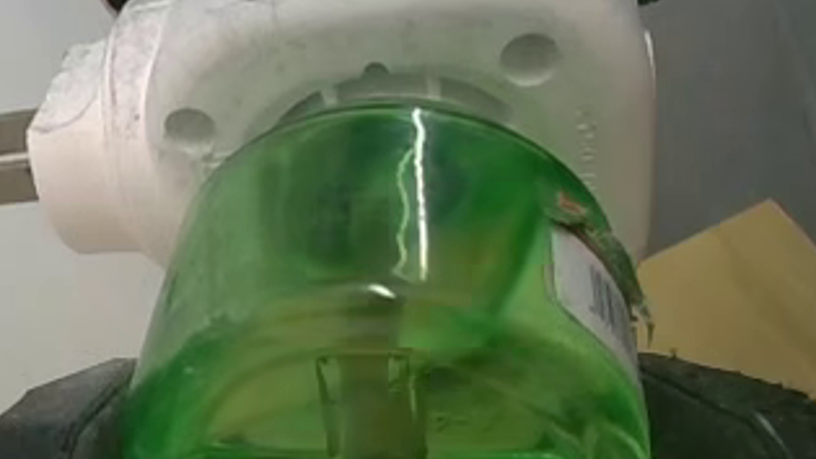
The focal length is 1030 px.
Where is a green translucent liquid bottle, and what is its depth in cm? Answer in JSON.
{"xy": [389, 408], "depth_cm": 8.2}
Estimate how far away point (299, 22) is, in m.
0.10
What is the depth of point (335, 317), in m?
0.08
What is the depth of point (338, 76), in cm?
10.0
